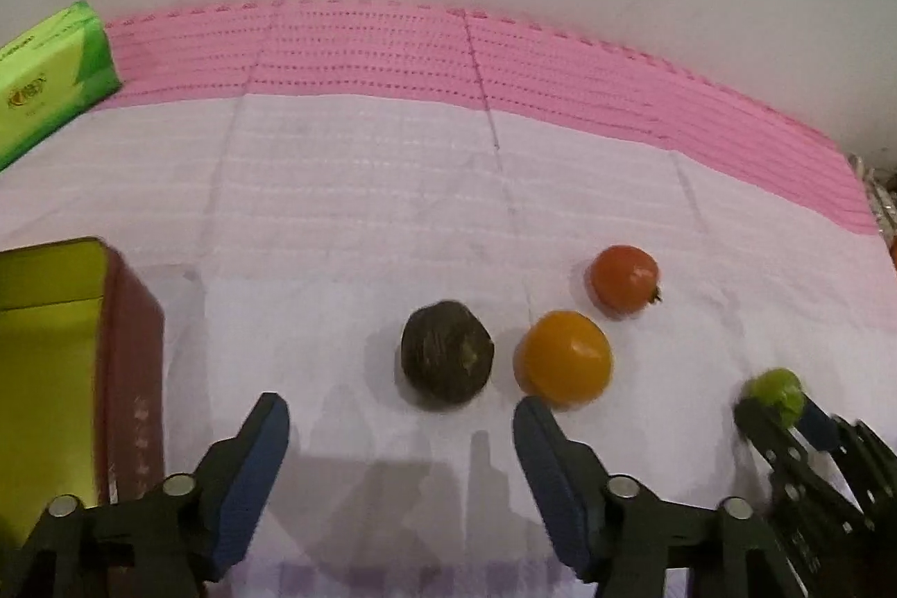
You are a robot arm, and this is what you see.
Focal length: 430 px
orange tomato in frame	Yep.
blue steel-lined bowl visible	Nope.
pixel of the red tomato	(x=625, y=278)
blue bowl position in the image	Blue bowl not visible.
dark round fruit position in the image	(x=447, y=354)
